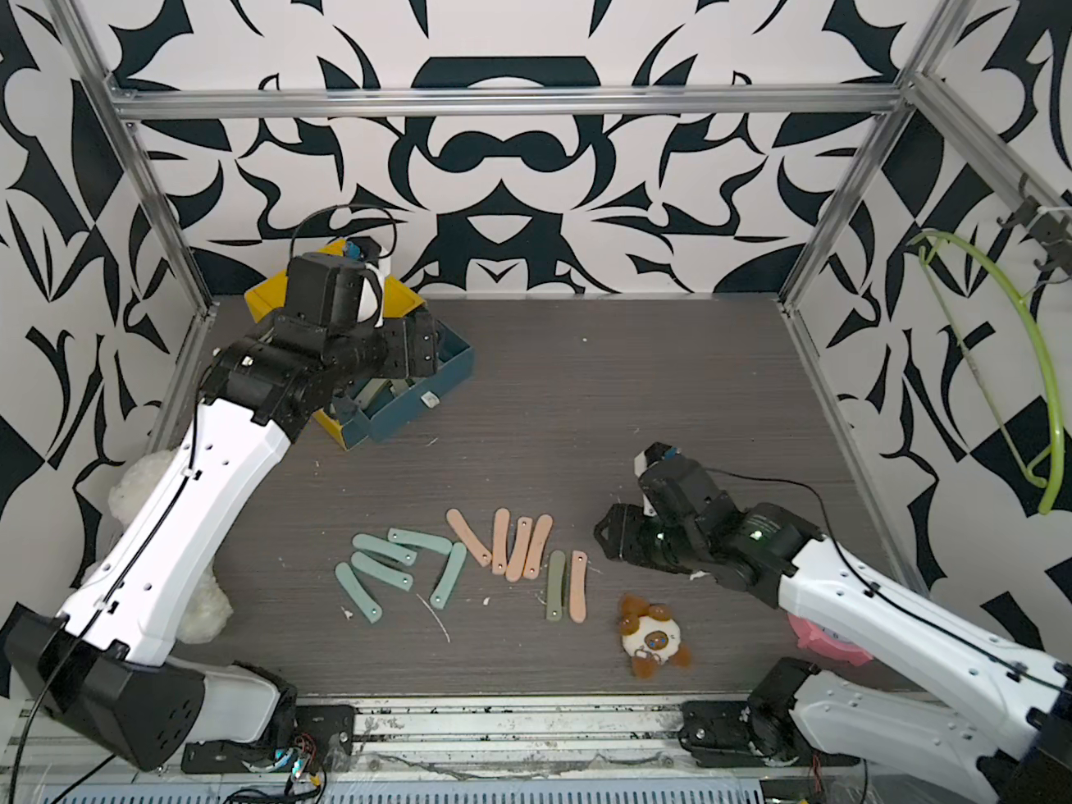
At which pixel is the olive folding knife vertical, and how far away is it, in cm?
(554, 607), 85.3 cm
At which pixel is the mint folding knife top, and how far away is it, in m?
(440, 546), 0.908 m
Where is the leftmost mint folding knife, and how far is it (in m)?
(372, 611), 0.847 m
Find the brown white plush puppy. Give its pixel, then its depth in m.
(650, 637), 0.799 m
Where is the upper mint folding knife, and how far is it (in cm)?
(363, 542), 90.7 cm
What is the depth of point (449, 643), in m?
0.83
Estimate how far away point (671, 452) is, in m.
0.75
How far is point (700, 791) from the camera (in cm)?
72.5
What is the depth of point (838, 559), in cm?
53.5
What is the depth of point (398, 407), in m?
0.81
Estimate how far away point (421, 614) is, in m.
0.86
